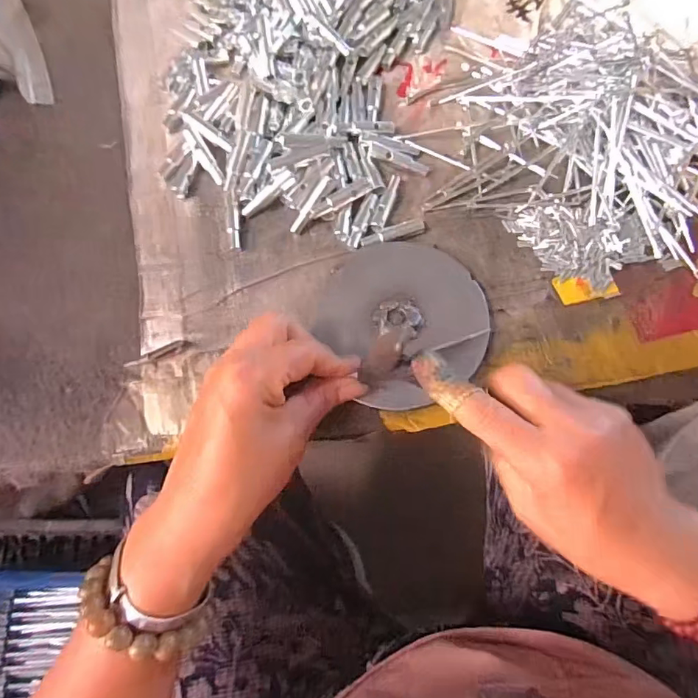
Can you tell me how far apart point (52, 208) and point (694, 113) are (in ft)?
1.69

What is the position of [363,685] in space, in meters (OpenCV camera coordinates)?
(0.015, 0.266, 0.409)

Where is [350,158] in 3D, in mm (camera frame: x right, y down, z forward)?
(4, -159, 413)

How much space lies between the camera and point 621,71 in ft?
1.19

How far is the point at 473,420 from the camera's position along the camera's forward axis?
0.26m

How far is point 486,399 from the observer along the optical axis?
10.34 inches

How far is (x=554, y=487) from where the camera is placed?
244 mm

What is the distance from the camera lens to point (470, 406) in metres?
0.26

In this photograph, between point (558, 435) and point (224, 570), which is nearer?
point (558, 435)

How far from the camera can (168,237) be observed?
41.1 centimetres

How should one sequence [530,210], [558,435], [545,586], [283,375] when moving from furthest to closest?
[545,586]
[530,210]
[283,375]
[558,435]

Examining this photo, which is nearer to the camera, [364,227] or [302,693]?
[364,227]

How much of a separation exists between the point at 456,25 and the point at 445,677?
0.57 m

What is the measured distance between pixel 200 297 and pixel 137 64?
0.26 m

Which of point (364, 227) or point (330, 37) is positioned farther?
point (330, 37)

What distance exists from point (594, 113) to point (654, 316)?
0.548 ft

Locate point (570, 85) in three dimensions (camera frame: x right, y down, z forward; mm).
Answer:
(191, -227, 402)

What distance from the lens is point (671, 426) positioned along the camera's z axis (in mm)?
689

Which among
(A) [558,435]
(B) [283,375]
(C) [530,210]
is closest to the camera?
(A) [558,435]

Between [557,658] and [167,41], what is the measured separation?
2.085 ft

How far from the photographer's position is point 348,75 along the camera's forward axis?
445mm

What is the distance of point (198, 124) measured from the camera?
0.42 metres

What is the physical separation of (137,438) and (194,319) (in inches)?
3.53
